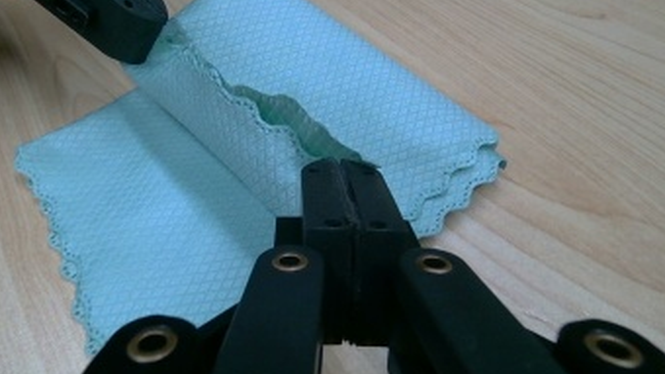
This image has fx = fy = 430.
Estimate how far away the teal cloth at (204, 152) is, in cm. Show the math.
Actual size ≈ 13.7 cm
Edge pixels: (47, 214), (410, 72)
Apparent size = √((410 - 47)² + (214 - 72)²) = 390 px
Distance = focal length × actual size / apparent size = 430 × 13.7 / 390 = 15.1 cm
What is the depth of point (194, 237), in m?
0.130
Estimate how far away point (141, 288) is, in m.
0.116
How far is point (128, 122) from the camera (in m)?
0.169
